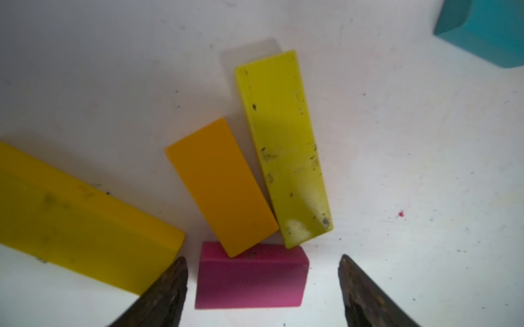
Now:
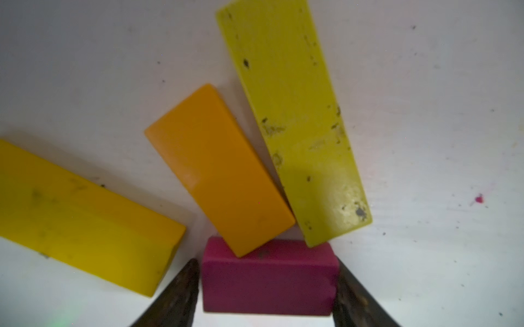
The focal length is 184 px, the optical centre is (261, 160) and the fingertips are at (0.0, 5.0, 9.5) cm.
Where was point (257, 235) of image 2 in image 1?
[248, 238]
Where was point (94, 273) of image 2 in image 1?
[94, 276]
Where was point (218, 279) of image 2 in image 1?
[212, 277]
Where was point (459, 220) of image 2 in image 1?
[389, 229]
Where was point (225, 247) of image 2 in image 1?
[220, 249]
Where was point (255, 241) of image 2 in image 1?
[246, 244]
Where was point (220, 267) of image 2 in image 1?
[214, 266]
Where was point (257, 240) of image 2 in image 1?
[248, 243]
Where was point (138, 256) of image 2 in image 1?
[143, 258]
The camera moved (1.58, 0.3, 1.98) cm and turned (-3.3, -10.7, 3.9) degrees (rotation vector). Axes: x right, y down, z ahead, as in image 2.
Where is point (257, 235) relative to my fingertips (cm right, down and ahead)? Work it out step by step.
Same point in image 1: (248, 238)
Lens distortion: small
Corrected for the turn = (248, 238) rotated by (3.3, 10.7, -3.9) degrees = (287, 226)
Shift in x = 287 - 257 = 30 px
Pixels from centre = 287 - 261 = 26 px
Depth = (focal length × move right - pixels from centre × move ahead) / shift = (184 × 1.58 - 26 × 1.98) / 30 = (290.72 - 51.48) / 30 = 239.24 / 30 = 8.0 cm
Right of the camera ≈ -0.1 cm
Down from the camera ≈ 3.1 cm
From the fingertips = (right, down, depth) - fingertips = (-0.1, 3.1, 8.0) - (0.0, 5.0, 9.5) = (-0.1, -1.9, -1.5) cm
If I closed now, would that point be between the fingertips? no
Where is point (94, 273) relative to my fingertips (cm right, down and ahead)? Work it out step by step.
Same point in image 1: (94, 276)
Lens distortion: small
Corrected for the turn = (94, 276) rotated by (3.3, 10.7, -3.9) degrees = (158, 257)
Shift in x = 158 - 94 = 64 px
Pixels from centre = 158 - 261 = -103 px
Depth = (focal length × move right - pixels from centre × move ahead) / shift = (184 × 1.58 - (-103) × 1.98) / 64 = (290.72 - (-203.94)) / 64 = 494.66 / 64 = 7.7 cm
Right of the camera ≈ -7.0 cm
Down from the camera ≈ 4.5 cm
From the fingertips = (right, down, depth) - fingertips = (-7.0, 4.5, 7.7) - (0.0, 5.0, 9.5) = (-7.0, -0.5, -1.8) cm
If I closed now, would that point be between the fingertips? no
